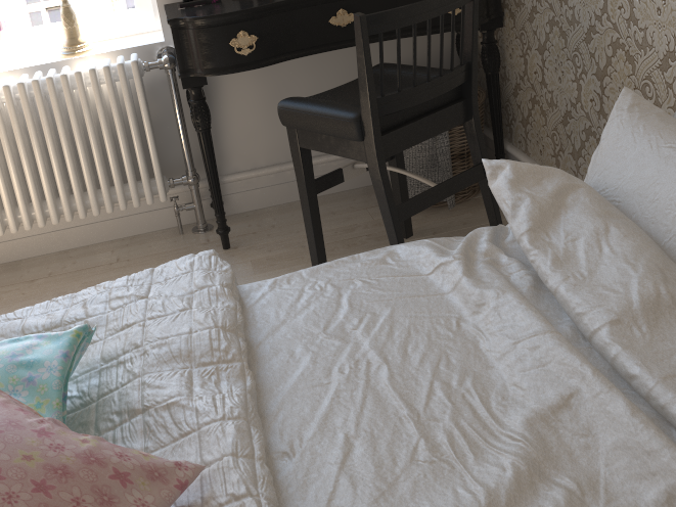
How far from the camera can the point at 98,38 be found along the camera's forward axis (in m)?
3.30

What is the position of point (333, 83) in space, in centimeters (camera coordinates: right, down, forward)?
(-1, -63, 329)

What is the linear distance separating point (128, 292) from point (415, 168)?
1.62 meters

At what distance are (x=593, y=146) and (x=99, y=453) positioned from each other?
1864 millimetres

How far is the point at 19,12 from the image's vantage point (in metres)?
3.19

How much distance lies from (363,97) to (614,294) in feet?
3.42

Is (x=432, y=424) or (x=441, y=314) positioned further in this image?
(x=441, y=314)

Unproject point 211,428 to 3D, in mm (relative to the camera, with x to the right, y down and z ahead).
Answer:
(-173, 235, 1263)

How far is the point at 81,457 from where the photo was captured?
1077 millimetres

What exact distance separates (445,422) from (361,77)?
1.16 m

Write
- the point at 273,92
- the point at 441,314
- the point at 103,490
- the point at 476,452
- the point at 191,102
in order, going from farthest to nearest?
the point at 273,92, the point at 191,102, the point at 441,314, the point at 476,452, the point at 103,490

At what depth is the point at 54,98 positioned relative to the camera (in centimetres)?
294

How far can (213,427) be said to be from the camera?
1.26m

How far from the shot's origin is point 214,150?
9.79 feet

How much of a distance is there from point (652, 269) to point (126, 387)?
82 cm

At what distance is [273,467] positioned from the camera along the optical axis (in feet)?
4.16

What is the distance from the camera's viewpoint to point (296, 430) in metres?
1.33

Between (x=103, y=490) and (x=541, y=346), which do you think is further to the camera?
(x=541, y=346)

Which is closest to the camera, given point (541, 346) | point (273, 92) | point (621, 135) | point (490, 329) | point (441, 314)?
point (541, 346)

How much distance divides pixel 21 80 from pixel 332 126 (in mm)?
1187

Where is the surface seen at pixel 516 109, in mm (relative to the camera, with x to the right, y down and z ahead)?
(611, -490, 3076)

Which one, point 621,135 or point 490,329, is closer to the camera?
point 490,329

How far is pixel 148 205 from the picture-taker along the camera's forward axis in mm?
3321
